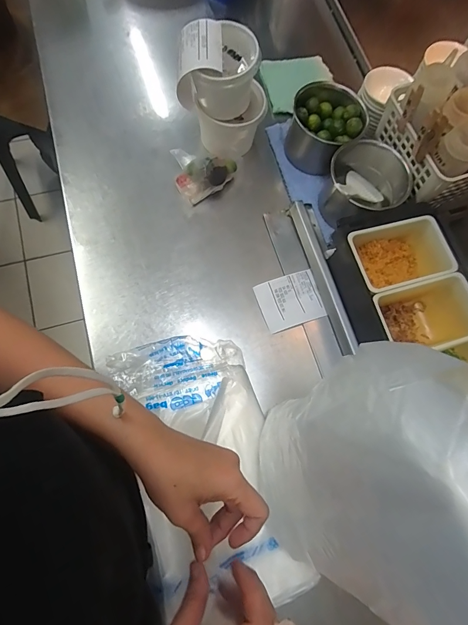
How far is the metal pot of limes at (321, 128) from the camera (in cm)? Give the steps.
Opposite edges: (326, 81), (326, 175)
True size ≈ 15.4 cm
Size in the image = 175 - 81 = 94 px
Focal length ≈ 340 px
Distance from the camera = focal length * true size / size in the image = 340 * 15.4 / 94 = 55.7 cm
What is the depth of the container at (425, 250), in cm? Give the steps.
Opposite edges: (357, 265), (446, 240)
True size ≈ 13.3 cm
Size in the image = sqrt((446 - 357)^2 + (265 - 240)^2) = 92 px
Distance from the camera = focal length * true size / size in the image = 340 * 13.3 / 92 = 49.2 cm
